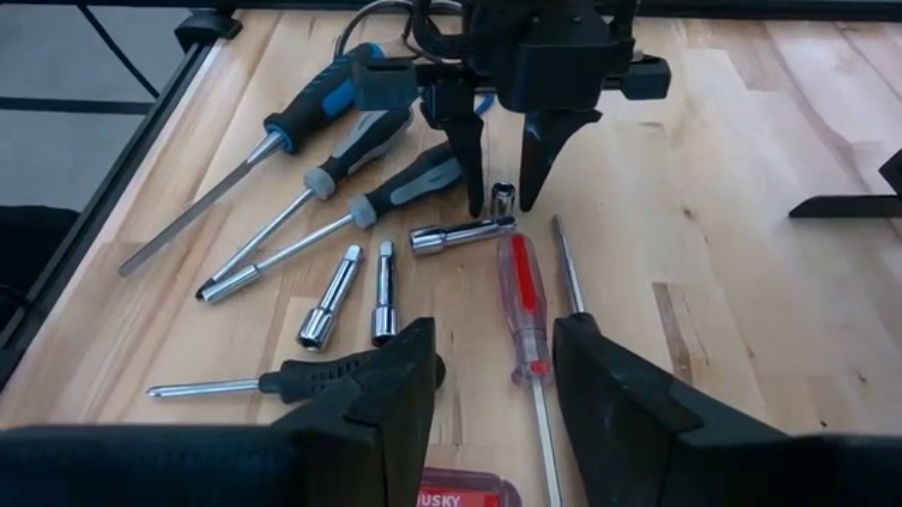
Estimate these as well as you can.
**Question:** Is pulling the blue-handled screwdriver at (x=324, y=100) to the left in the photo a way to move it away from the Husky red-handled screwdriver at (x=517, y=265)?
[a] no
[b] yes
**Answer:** [b] yes

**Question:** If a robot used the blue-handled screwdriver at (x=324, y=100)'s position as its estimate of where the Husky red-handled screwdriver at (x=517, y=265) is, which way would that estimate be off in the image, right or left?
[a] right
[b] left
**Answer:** [b] left

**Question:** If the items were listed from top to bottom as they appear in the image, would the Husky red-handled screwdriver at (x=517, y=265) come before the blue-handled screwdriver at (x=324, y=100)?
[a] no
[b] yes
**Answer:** [a] no

